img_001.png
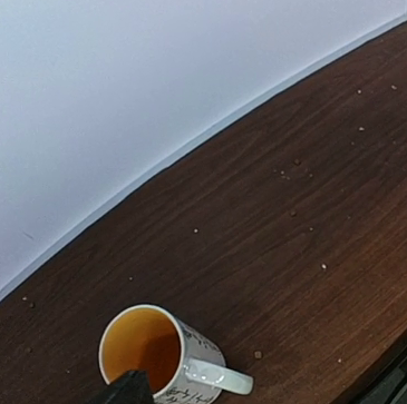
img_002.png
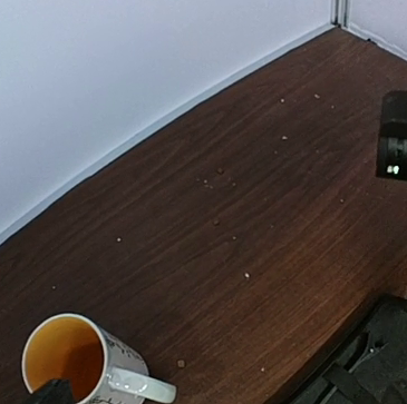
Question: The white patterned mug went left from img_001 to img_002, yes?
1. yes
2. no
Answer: 1. yes

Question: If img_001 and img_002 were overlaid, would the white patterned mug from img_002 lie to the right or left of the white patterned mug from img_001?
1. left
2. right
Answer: 1. left

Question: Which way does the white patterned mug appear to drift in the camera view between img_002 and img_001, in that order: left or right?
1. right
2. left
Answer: 1. right

